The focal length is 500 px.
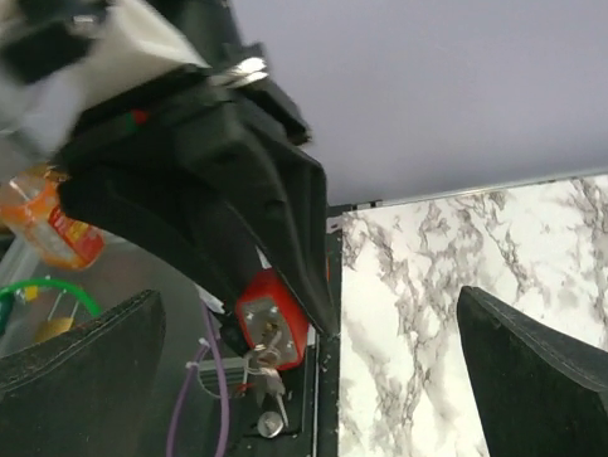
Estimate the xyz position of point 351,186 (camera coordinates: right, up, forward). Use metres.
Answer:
(0.077, 0.066, 0.789)

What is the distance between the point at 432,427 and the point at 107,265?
1.876 feet

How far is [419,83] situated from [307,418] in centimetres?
44.5

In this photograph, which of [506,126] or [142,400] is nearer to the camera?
[142,400]

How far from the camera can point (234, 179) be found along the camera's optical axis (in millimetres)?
160

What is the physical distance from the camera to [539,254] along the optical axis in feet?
2.004

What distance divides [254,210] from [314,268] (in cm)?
4.9

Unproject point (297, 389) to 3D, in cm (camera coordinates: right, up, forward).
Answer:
(-0.7, -18.8, 57.6)

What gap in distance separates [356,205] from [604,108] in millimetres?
379

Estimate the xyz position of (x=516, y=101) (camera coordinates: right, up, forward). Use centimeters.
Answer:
(29.1, 17.4, 66.0)

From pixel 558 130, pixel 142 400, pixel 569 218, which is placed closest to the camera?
pixel 142 400

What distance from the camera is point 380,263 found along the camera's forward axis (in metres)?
0.673

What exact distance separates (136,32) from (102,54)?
1.0 cm

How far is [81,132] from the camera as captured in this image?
157 millimetres

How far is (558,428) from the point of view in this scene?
80mm

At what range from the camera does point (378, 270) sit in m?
0.665

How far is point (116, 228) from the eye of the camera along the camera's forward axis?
6.71 inches

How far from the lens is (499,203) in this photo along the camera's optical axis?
690mm

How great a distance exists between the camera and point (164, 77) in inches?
5.72

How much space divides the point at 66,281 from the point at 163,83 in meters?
0.766

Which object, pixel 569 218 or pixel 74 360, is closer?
pixel 74 360

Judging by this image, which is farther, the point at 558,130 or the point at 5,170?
the point at 558,130

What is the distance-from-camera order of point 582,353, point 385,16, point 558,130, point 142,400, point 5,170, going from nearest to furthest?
point 582,353
point 5,170
point 142,400
point 385,16
point 558,130
